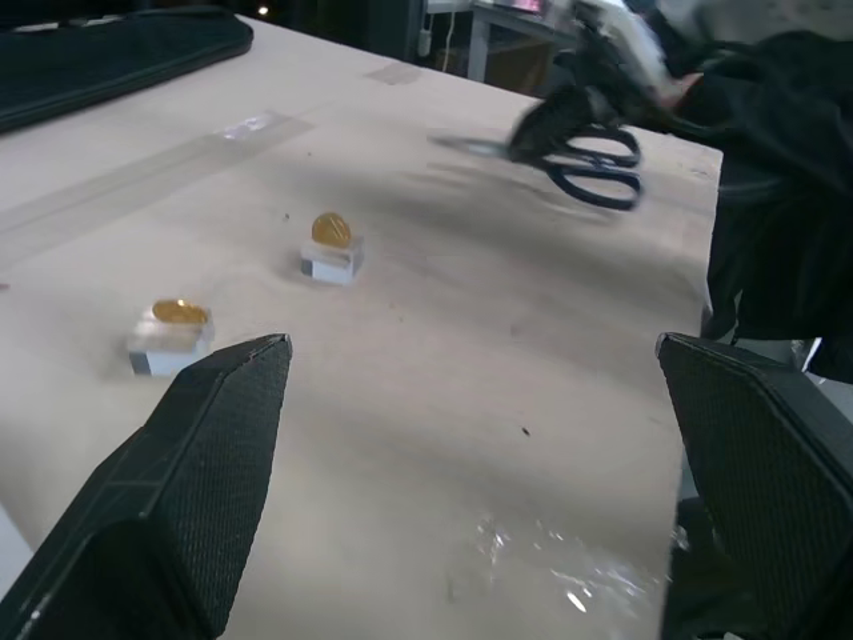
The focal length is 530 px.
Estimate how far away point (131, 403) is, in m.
0.21
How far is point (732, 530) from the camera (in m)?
0.07
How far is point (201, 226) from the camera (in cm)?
32.1
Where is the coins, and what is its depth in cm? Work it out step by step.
Location: (179, 312)
Endpoints: (152, 310), (206, 312)
Size in pixels = √((206 − 152)² + (312 − 310)²) = 54 px
True size ≈ 2.4 cm
Depth = focal length × true size ÷ size in pixels = 530 × 2.4 ÷ 54 = 23.6 cm
